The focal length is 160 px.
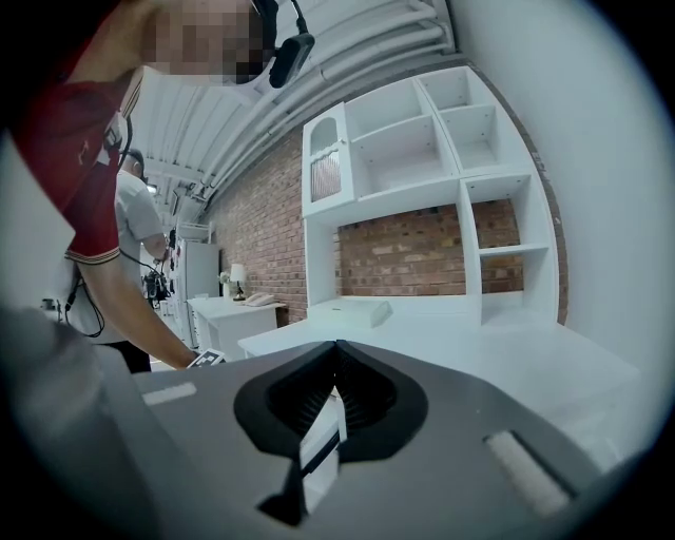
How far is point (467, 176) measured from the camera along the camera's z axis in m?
0.418

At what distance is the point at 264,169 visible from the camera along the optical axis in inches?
64.82

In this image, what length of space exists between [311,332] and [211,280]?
93.34 inches

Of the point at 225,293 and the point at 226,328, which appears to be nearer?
the point at 226,328

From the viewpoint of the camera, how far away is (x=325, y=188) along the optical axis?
72.1 centimetres

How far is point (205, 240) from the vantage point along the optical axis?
2.688 m

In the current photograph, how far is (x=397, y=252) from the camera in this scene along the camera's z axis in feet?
2.788

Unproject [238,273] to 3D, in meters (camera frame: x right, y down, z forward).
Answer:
(-1.041, 0.082, 1.508)

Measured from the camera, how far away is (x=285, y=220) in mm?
1372

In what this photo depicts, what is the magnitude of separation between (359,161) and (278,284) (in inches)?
45.96

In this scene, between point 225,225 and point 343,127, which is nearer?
point 343,127

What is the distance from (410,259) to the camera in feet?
2.655

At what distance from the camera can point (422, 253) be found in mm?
778

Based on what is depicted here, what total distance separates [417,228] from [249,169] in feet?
7.613

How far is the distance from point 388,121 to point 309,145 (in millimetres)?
534

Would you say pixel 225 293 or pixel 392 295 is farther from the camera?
pixel 225 293

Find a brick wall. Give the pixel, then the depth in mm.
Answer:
(264, 211), 1580 mm

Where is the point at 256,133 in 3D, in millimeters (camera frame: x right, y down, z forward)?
(-908, -1476, 1353)
